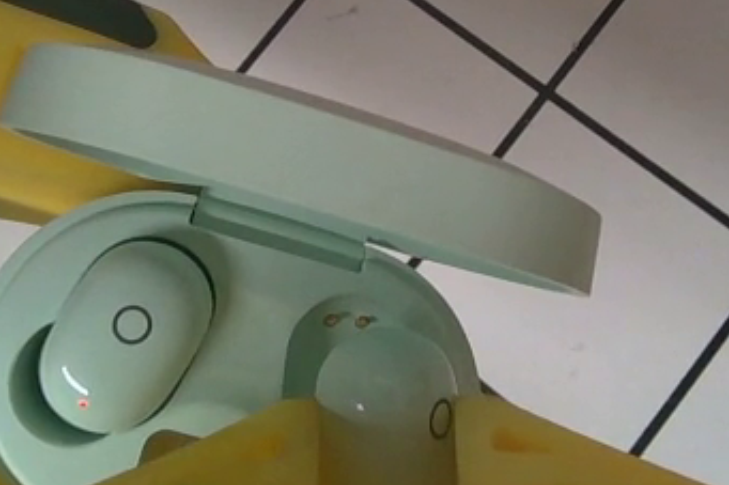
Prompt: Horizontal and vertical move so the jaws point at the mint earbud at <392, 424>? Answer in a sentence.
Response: The offset is 0.0 centimeters to the right and 0.7 centimeters up.

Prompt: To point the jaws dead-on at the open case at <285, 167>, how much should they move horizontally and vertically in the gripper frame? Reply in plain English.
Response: Needs 0.9 centimeters to the left and 4.1 centimeters up to point at the open case at <285, 167>.

